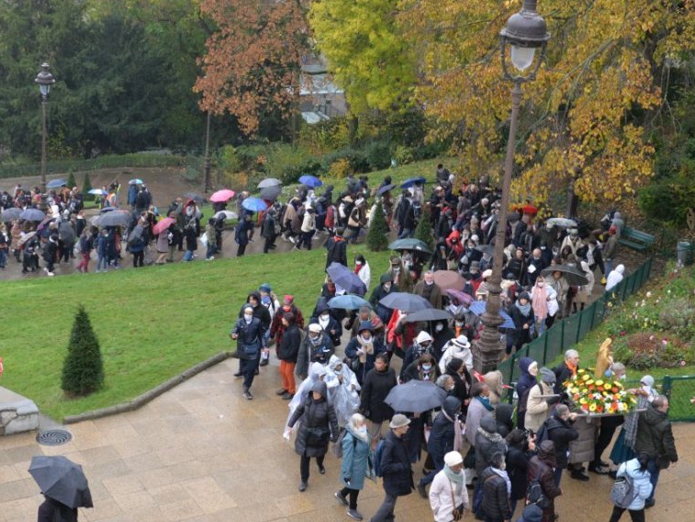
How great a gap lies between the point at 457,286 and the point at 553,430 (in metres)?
6.04

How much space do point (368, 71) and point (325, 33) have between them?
2.09 meters

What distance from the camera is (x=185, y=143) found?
5766cm

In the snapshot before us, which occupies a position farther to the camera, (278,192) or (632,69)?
(278,192)

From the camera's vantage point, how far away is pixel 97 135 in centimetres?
5470

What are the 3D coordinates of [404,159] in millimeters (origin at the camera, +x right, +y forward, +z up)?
(2244, 42373, 3997)

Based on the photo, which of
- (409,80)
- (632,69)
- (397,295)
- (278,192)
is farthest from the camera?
(409,80)

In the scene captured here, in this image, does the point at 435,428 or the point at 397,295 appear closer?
the point at 435,428

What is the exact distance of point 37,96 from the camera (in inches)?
2041

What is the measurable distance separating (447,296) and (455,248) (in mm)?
4644

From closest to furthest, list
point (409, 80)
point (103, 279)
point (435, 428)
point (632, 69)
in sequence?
point (435, 428)
point (632, 69)
point (103, 279)
point (409, 80)

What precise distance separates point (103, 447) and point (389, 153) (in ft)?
99.1

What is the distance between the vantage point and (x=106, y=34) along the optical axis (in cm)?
5386

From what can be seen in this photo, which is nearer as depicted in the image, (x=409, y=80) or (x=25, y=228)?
(x=25, y=228)

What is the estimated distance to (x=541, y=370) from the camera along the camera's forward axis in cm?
1370

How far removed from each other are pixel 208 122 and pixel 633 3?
97.7 feet

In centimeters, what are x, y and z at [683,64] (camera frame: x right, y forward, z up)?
(866, 2763, 505)

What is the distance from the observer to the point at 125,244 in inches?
1203

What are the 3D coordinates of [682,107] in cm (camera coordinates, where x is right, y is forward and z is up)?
(871, 2787, 400)

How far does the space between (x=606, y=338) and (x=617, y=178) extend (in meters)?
4.22

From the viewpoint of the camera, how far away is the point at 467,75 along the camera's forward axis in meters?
24.1

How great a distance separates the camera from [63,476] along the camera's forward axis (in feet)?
34.2

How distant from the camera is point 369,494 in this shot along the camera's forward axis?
13.5 meters
